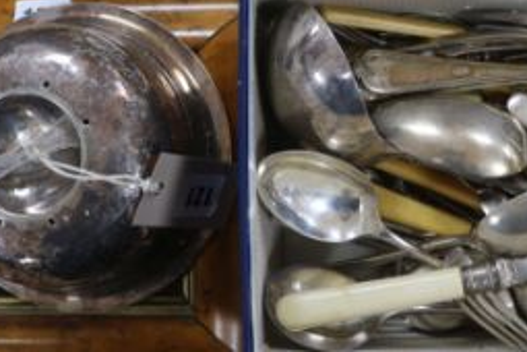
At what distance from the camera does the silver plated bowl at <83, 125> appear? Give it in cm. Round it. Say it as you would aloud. sixty-three centimetres
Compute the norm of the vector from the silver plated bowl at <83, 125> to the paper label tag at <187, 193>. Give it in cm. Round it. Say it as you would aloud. six centimetres
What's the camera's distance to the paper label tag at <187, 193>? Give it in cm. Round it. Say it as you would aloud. sixty-four centimetres
